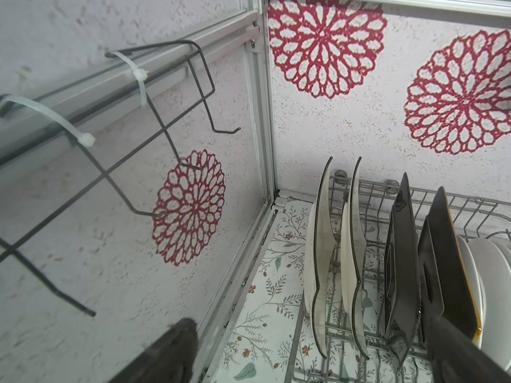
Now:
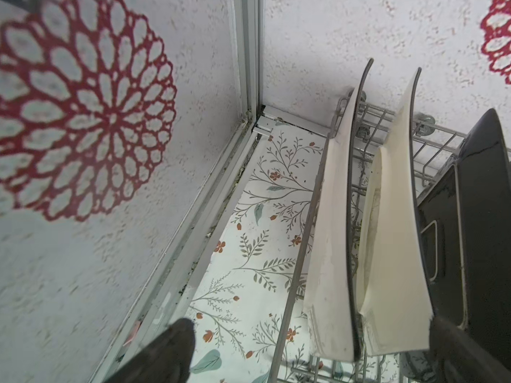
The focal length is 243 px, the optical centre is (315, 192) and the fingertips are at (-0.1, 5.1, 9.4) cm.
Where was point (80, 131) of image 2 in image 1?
[183, 214]
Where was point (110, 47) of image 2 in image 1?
[199, 172]
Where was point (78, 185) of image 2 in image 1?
[178, 243]
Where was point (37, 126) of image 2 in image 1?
[170, 212]
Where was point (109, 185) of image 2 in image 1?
[190, 245]
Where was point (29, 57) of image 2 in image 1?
[173, 182]
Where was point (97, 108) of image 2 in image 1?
[191, 201]
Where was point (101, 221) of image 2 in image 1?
[184, 268]
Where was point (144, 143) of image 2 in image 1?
[208, 219]
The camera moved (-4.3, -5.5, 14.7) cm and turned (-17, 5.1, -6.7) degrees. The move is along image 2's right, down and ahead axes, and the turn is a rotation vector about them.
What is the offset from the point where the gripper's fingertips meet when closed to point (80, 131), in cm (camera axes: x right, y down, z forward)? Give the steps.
In image 1: (183, 214)
Lens distortion: small
Without the rotation = (183, 214) rotated by (17, -5.1, 6.7) degrees = (152, 122)
Parallax in x = 152 − 80 = 72 px
Pixels from centre = 152 − 315 = -163 px
Depth = (focal length × move right − pixels from centre × move ahead) ÷ parallax = (243 × (-4.3) − (-163) × 14.7) ÷ 72 = (-1044.9 − (-2396.1)) ÷ 72 = 1351.2 ÷ 72 = 18.8 cm
Right of the camera ≈ -18.1 cm
Down from the camera ≈ -4.5 cm
Offset = (right, down, depth) − fingertips = (-18.1, -4.5, 18.8) − (-0.1, 5.1, 9.4) = (-18.0, -9.6, 9.4) cm
Would closing now pinch that exact spot? no
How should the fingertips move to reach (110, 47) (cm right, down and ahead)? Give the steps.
In image 1: (199, 172)
Lens distortion: small
Without the rotation = (199, 172) rotated by (17, -5.1, 6.7) degrees = (168, 75)
Parallax in x = 168 − 110 = 58 px
Pixels from centre = 168 − 315 = -147 px
Depth = (focal length × move right − pixels from centre × move ahead) ÷ parallax = (243 × (-4.3) − (-147) × 14.7) ÷ 58 = (-1044.9 − (-2160.9)) ÷ 58 = 1116 ÷ 58 = 19.2 cm
Right of the camera ≈ -16.1 cm
Down from the camera ≈ -10.8 cm
Offset = (right, down, depth) − fingertips = (-16.1, -10.8, 19.2) − (-0.1, 5.1, 9.4) = (-16.0, -15.9, 9.8) cm
Would closing now pinch that exact spot? no
